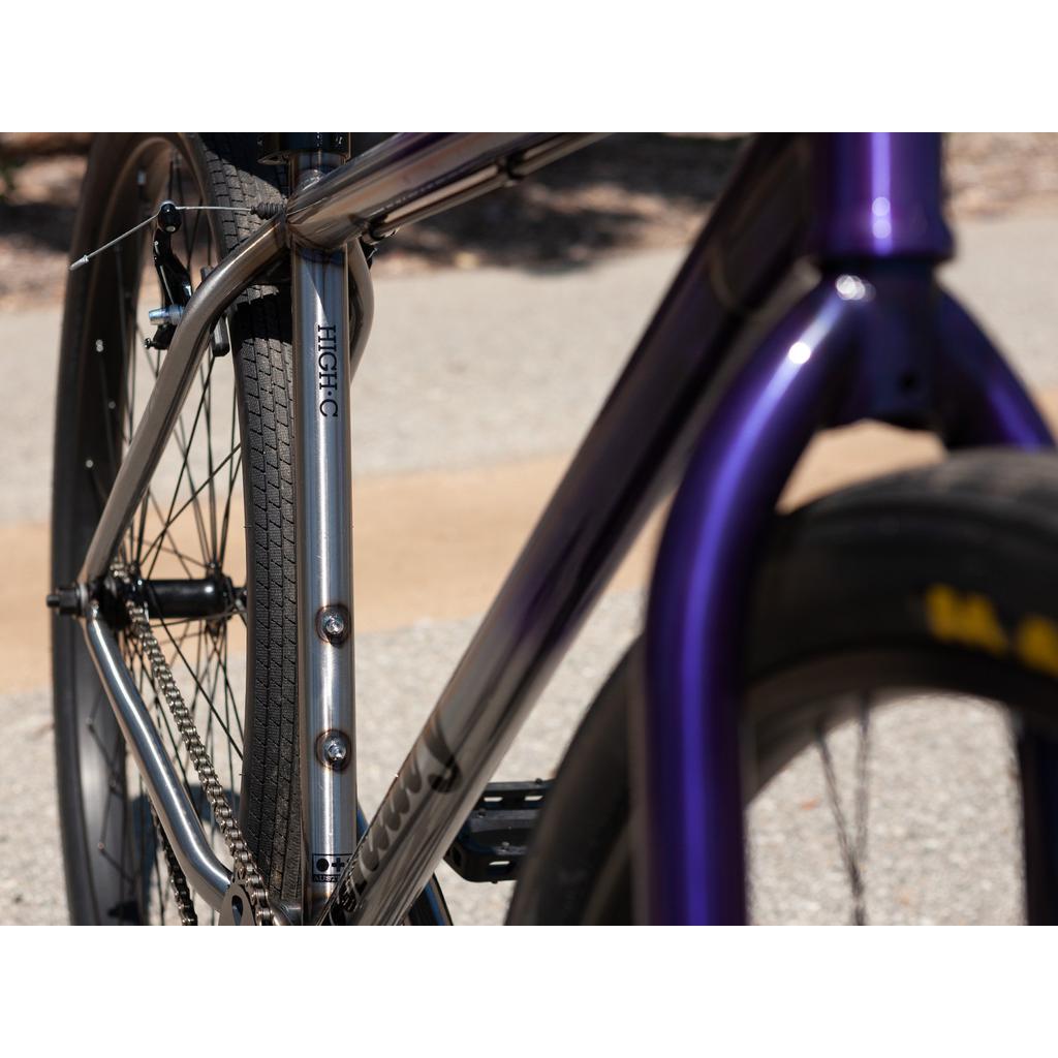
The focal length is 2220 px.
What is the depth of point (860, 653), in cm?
74.5
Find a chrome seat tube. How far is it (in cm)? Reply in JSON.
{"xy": [322, 555], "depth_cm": 113.6}
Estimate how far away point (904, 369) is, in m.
0.769
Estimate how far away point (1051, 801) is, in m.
0.774
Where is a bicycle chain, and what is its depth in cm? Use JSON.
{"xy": [195, 756], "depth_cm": 128.6}
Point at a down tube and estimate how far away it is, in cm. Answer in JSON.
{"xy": [580, 533], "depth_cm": 86.6}
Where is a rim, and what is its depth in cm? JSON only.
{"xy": [163, 540], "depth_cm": 165.9}
